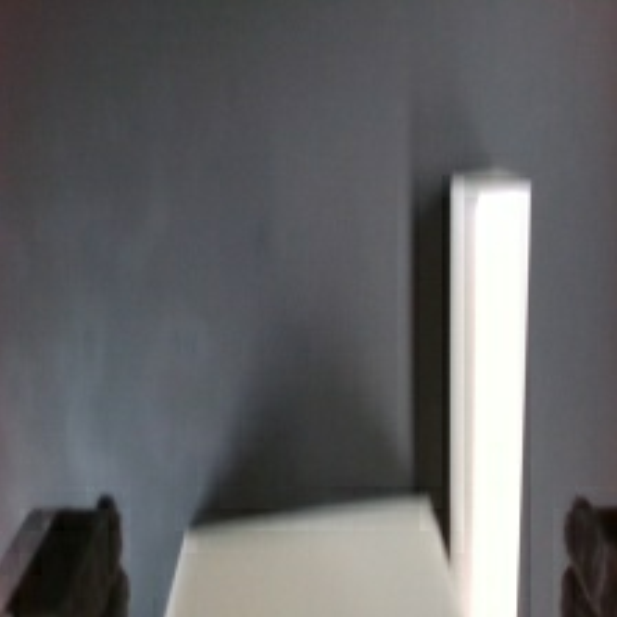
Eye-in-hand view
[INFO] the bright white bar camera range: 22.1 centimeters.
